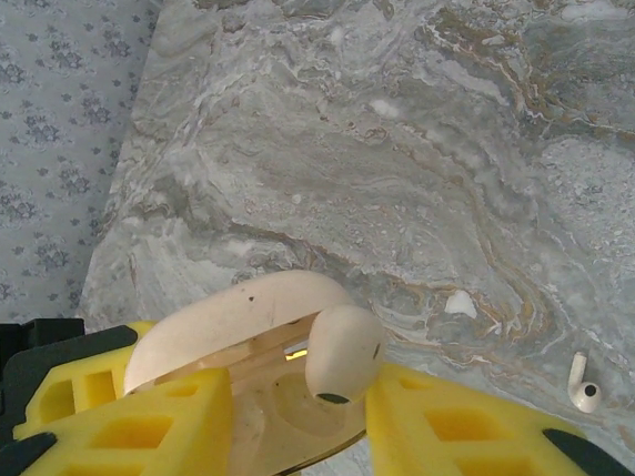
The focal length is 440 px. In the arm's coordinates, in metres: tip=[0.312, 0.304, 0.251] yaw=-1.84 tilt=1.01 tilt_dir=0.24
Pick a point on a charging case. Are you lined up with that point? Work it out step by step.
Charging case: pixel (238, 320)
Going straight down, the gripper lands at: (298, 386)
Offset right in the picture ≈ -0.003 m
Offset up in the picture ≈ 0.013 m
Picture right, in the arm's axes = (cos(yaw), sin(yaw)) = (cos(-1.84), sin(-1.84)) = (-0.266, -0.964)
Picture up, in the arm's axes = (-sin(yaw), cos(yaw)) = (0.964, -0.266)
Move = offset right * picture right + offset up * picture up = -0.003 * (-0.266, -0.964) + 0.013 * (0.964, -0.266) = (0.013, -0.001) m
New position = tip + move = (0.312, 0.304) + (0.013, -0.001) = (0.325, 0.303) m
Distance to move = sqrt(0.013^2 + (-0.001)^2) = 0.013 m
Lined up (within 0.02 m)? 0.013 < 0.02, so yes
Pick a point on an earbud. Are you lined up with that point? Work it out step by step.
Earbud: pixel (342, 353)
Going straight down, the gripper lands at: (298, 386)
Offset right in the picture ≈ 0.018 m
Offset up in the picture ≈ 0.005 m
Picture right, in the arm's axes = (cos(yaw), sin(yaw)) = (cos(-1.84), sin(-1.84)) = (-0.266, -0.964)
Picture up, in the arm's axes = (-sin(yaw), cos(yaw)) = (0.964, -0.266)
Move = offset right * picture right + offset up * picture up = 0.018 * (-0.266, -0.964) + 0.005 * (0.964, -0.266) = (0.000, -0.019) m
New position = tip + move = (0.312, 0.304) + (0.000, -0.019) = (0.312, 0.285) m
Distance to move = sqrt(0.000^2 + (-0.019)^2) = 0.019 m
Lined up (within 0.02 m)? 0.019 < 0.02, so yes
